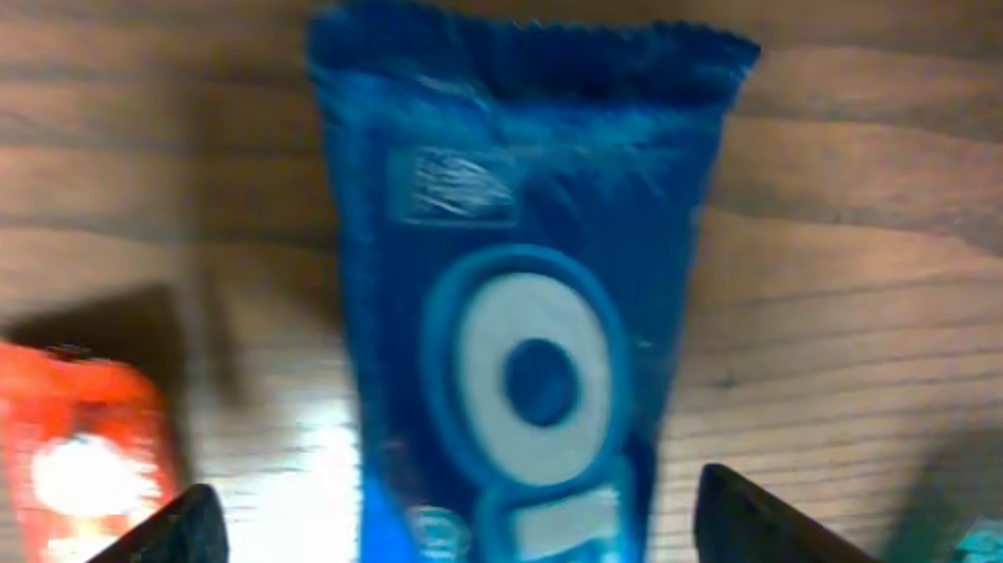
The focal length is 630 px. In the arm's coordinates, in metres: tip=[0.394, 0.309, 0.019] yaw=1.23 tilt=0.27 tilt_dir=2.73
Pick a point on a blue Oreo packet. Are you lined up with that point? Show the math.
Blue Oreo packet: at (531, 345)
Spot straight below the gripper: (444, 533)
Gap right in the picture ≈ 0.011 m
Gap up in the picture ≈ 0.032 m
Picture right, in the arm's axes = (cos(yaw), sin(yaw)) = (cos(1.23), sin(1.23)) = (0.334, 0.942)
Picture up, in the arm's axes = (-sin(yaw), cos(yaw)) = (-0.942, 0.334)
Move = gap right × picture right + gap up × picture up = 0.011 × (0.334, 0.942) + 0.032 × (-0.942, 0.334) = (-0.026, 0.021) m
Goal = tip + move = (0.394, 0.309) + (-0.026, 0.021) = (0.368, 0.330) m
Distance to move = √((-0.026)² + 0.021²) = 0.033 m
Lined up (within 0.02 m)? 0.033 ≥ 0.02, so no
